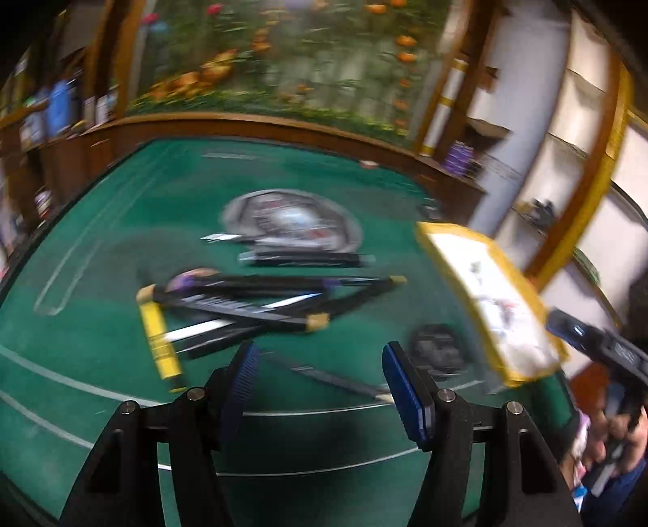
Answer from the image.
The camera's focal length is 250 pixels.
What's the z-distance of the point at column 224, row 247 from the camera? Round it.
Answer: 0.27m
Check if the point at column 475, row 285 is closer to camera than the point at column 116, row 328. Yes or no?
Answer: no
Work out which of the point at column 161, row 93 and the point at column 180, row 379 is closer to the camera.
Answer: the point at column 180, row 379
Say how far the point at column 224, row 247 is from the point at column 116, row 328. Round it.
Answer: 0.15m
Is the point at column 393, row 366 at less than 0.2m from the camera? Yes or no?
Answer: yes
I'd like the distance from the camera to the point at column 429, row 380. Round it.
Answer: 0.08m
